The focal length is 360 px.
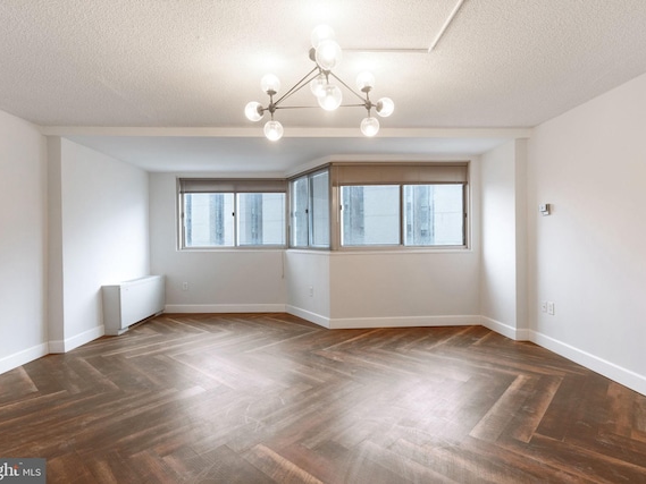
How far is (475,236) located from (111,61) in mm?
4247

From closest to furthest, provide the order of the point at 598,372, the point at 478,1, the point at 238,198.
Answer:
the point at 478,1, the point at 598,372, the point at 238,198

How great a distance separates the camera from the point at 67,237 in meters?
3.83

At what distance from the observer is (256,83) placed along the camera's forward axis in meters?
2.67

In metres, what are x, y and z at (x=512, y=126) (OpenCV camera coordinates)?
(2.01, -1.23, 3.73)

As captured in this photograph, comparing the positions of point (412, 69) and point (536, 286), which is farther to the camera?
point (536, 286)

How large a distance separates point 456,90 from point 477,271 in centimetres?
263

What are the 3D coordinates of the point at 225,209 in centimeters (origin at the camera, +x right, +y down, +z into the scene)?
(-157, -53, 574)

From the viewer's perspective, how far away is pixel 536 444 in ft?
6.40

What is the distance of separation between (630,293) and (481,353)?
4.40 ft

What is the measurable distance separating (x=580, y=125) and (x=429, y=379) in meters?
2.59

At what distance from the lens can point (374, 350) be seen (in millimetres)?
3623

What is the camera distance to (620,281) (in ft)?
9.04

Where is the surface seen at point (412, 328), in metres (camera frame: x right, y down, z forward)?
(1.15, 1.10, 4.52)

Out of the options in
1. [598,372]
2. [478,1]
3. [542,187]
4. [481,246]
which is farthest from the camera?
[481,246]

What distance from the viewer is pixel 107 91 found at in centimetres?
278

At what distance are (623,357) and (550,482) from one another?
1700 millimetres

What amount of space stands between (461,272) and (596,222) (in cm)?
183

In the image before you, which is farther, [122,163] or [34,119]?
[122,163]

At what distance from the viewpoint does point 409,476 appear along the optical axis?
171 centimetres

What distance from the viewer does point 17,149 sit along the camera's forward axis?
3.36 metres

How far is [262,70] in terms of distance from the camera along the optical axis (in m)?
2.48

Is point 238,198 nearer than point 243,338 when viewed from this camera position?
No
